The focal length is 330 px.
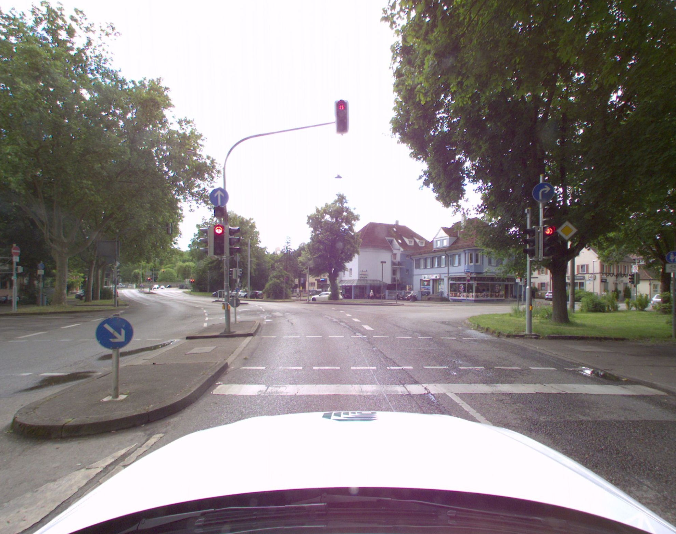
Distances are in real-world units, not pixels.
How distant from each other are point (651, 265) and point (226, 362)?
29.9 metres

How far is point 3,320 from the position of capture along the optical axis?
57.2 ft

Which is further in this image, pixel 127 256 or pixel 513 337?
pixel 127 256

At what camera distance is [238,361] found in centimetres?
670

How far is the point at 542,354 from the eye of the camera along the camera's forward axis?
7521mm

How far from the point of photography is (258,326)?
12.5m

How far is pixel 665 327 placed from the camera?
13.2 meters

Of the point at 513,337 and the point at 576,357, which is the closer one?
the point at 576,357

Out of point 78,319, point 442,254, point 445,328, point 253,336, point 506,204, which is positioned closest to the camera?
point 253,336

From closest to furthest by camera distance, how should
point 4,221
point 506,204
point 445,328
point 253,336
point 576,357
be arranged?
point 576,357 < point 253,336 < point 445,328 < point 506,204 < point 4,221

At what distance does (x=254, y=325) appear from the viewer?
1230 centimetres

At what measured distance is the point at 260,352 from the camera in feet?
25.1

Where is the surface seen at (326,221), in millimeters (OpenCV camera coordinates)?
(-1149, -4488, 33844)

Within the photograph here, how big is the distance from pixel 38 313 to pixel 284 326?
17.1m

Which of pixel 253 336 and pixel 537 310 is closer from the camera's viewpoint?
pixel 253 336

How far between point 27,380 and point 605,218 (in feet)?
54.9

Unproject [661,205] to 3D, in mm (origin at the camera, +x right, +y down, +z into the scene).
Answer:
(8913, -1652, 9064)

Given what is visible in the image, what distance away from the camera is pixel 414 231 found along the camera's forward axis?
66716 millimetres

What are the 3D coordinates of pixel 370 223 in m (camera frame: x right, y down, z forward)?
(6.23, -8.12, 63.73)

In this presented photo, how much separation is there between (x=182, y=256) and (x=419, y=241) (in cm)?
4168

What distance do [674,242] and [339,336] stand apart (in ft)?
85.4

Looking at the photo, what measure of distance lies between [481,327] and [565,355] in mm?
4957

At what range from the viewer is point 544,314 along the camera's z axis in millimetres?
18259
